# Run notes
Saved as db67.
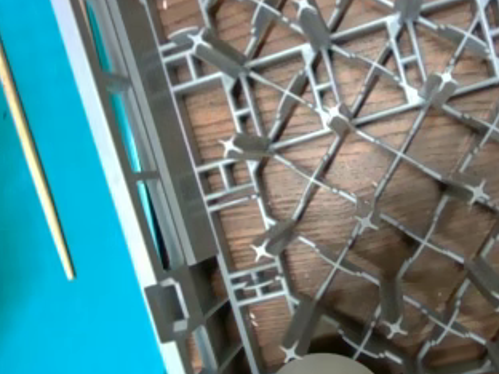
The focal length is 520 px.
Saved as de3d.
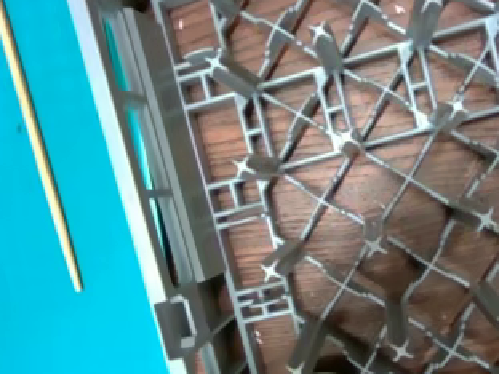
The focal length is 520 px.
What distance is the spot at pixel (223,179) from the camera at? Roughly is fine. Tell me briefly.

Estimated at 34 cm.

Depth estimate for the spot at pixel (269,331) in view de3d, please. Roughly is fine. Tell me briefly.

Depth: 34 cm.

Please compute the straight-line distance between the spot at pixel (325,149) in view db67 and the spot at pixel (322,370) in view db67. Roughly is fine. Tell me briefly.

Approximately 13 cm.

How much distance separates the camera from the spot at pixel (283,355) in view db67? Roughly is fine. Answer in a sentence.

The spot at pixel (283,355) in view db67 sits about 34 cm away.

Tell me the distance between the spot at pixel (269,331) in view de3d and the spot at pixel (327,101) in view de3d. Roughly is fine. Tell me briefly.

Looks like 15 cm.

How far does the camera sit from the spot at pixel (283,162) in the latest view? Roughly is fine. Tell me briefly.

33 cm.

